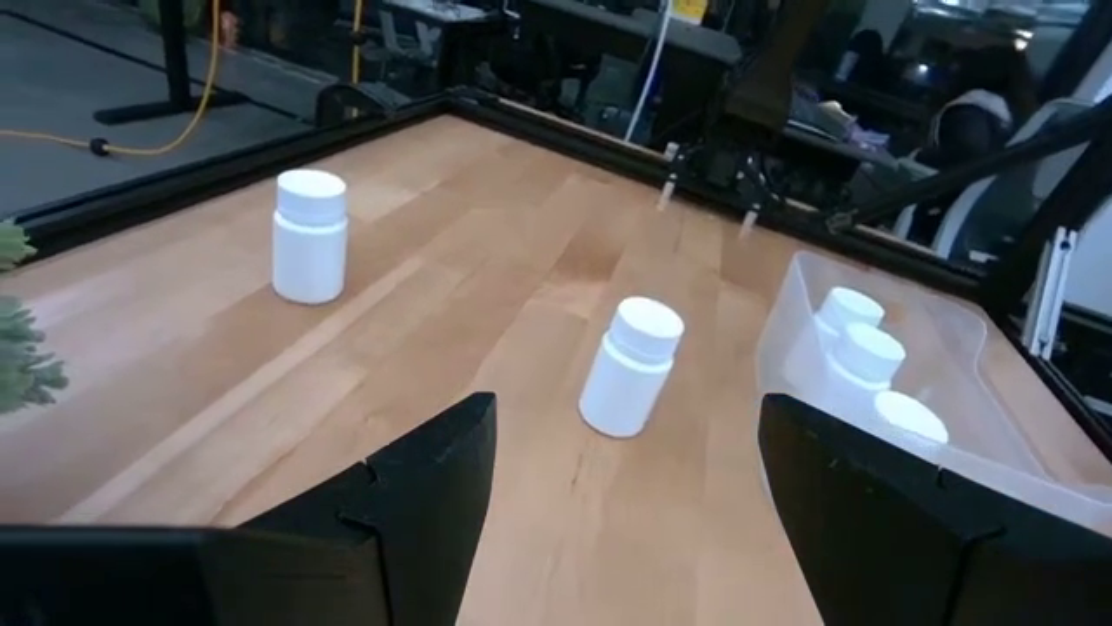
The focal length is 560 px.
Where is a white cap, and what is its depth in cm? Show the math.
Pixel: (310, 188)
Endpoints: (277, 197), (344, 197)
Size in the image = 344 - 277 = 67 px
Actual size: about 3.6 cm
Distance from the camera = focal length * actual size / size in the image = 560 * 3.6 / 67 = 30.1 cm
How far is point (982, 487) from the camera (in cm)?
6.6
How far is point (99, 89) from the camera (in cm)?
273.1
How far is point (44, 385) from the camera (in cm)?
17.7
